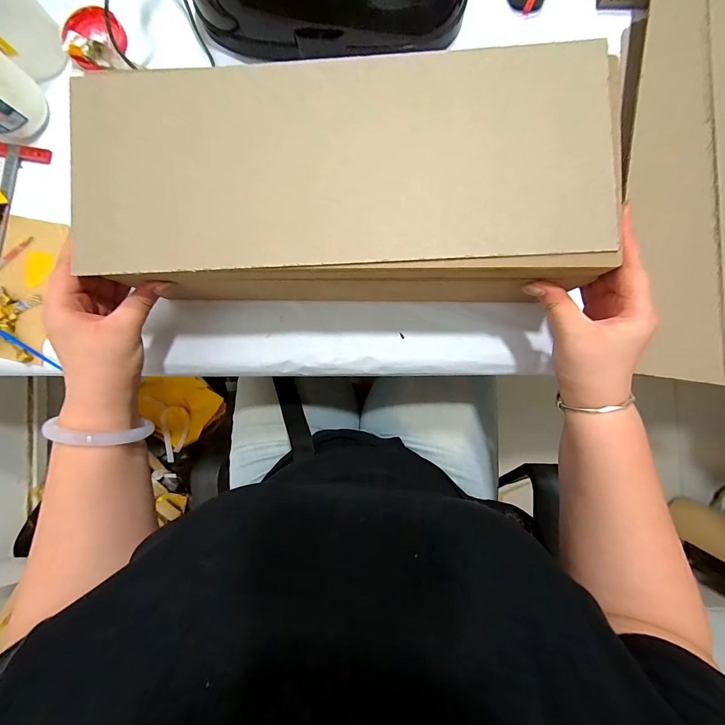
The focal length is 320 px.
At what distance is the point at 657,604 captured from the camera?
0.266 metres

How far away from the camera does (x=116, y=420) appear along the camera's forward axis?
1.020 ft

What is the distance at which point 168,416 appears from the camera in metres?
0.836

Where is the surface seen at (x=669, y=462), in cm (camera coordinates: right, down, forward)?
(101.4, 33.0, 107.1)

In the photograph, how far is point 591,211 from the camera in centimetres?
25.1

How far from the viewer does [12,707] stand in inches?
5.48

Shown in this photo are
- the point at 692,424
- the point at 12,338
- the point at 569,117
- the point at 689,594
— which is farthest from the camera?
the point at 692,424

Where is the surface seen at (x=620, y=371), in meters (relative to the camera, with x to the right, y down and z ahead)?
(0.223, 0.008, 0.280)

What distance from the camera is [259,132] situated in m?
0.277

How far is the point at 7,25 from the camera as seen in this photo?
346mm

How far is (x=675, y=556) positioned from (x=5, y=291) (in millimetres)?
754

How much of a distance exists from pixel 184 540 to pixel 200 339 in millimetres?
236

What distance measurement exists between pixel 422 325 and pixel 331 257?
0.148 metres

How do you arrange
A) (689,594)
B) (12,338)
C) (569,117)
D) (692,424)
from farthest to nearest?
(692,424) → (12,338) → (689,594) → (569,117)

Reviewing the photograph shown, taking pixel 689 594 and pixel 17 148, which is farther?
pixel 17 148

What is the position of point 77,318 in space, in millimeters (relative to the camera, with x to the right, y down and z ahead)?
(-243, -38, 276)

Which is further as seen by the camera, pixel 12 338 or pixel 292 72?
pixel 12 338

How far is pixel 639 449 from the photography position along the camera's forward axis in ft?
0.946

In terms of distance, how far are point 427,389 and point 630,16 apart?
1.640 ft

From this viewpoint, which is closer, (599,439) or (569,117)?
(569,117)

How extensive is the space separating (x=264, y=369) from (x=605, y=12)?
571 mm

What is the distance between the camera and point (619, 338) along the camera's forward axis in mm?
269

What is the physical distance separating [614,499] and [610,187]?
0.852ft
